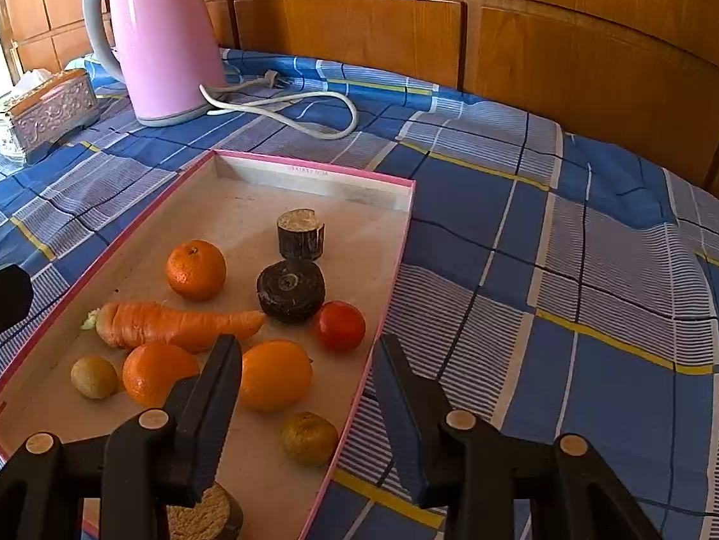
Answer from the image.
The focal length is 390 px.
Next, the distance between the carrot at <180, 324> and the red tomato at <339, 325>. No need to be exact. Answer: about 9 cm
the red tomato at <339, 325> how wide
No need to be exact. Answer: about 3 cm
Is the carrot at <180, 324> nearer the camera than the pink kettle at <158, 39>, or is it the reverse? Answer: the carrot
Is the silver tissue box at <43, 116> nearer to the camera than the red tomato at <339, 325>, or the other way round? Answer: the red tomato
